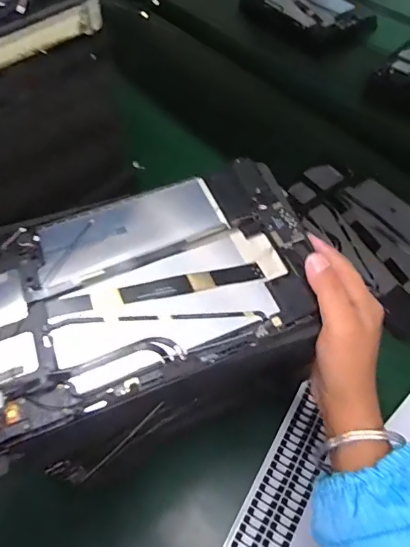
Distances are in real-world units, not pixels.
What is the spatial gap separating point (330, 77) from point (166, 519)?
75.2 centimetres

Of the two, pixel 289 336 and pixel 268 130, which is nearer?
pixel 289 336

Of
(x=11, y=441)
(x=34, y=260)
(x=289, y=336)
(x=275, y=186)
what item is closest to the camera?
(x=11, y=441)

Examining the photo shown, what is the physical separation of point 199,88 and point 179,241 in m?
0.596

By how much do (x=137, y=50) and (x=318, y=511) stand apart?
0.716 m

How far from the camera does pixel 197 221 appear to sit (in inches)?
13.51

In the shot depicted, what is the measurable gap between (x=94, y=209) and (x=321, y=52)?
25.80 inches

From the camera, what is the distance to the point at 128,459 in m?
0.491

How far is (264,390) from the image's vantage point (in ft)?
1.640

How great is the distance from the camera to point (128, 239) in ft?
1.111

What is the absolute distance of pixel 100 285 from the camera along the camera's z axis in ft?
1.041

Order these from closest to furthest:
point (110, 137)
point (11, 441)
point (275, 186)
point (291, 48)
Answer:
point (11, 441) → point (275, 186) → point (110, 137) → point (291, 48)

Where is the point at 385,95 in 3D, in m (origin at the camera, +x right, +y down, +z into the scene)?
(0.322, -0.317, 0.800)

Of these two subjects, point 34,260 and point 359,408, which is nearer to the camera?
point 359,408

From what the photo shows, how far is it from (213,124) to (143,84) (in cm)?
15.8

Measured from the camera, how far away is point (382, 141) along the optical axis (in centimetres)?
83.5

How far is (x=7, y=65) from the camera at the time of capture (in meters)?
0.289

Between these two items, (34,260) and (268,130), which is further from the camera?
(268,130)

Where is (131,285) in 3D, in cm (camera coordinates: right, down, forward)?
(-4.9, 0.7, 31.6)

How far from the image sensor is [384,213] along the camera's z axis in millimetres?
573

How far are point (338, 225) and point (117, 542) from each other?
1.341 feet

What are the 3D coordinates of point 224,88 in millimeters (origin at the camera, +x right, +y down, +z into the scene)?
(36, -349, 848)

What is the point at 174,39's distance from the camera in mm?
770
